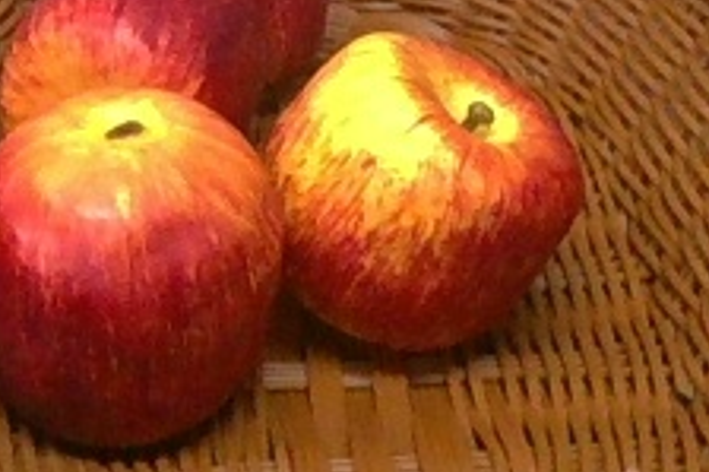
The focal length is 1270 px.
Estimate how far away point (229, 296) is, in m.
0.244
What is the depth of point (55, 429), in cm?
25.6
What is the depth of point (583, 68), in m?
0.381
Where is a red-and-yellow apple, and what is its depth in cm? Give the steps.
Pixel: (125, 216)
Edges: (121, 93), (121, 448)
Size in pixels = 448 − 93 = 355 px
Actual size ≈ 7.1 cm
Distance from the camera = focal length × actual size / size in pixels = 1270 × 7.1 / 355 = 25.4 cm
